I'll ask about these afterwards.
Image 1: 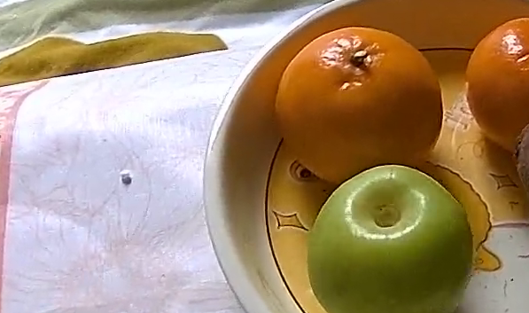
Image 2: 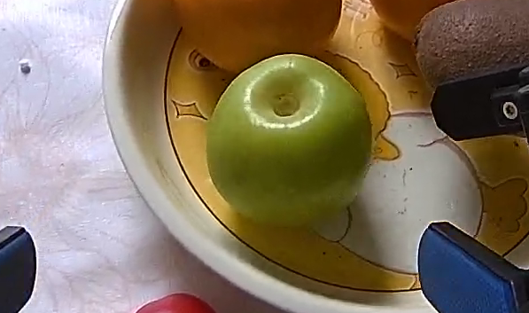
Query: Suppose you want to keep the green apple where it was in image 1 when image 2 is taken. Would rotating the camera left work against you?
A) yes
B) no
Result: B
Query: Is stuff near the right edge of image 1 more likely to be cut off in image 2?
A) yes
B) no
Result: B
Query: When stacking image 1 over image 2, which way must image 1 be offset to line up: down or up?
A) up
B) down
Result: A
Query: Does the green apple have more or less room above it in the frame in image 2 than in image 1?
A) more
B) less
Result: B
